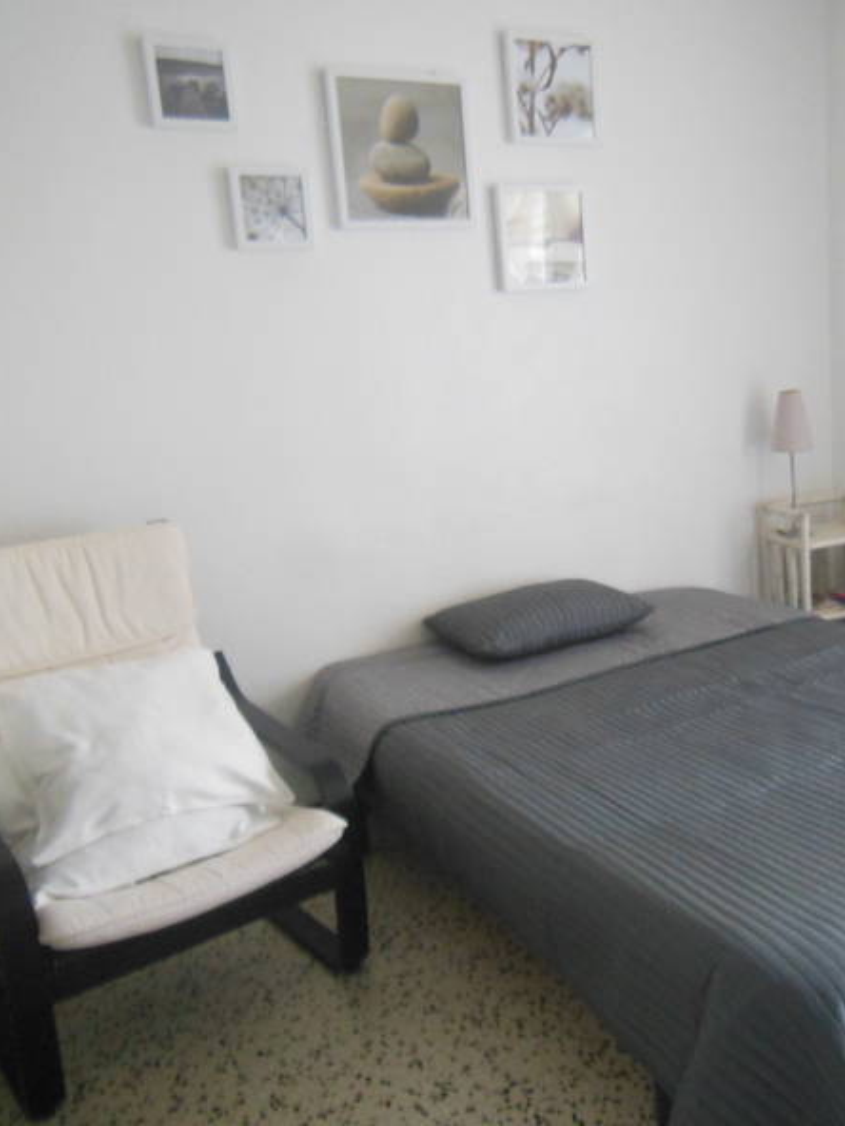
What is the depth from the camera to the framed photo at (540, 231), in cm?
325.1
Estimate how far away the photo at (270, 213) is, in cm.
280.5
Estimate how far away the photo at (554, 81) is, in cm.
320.4
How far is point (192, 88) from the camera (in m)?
2.646
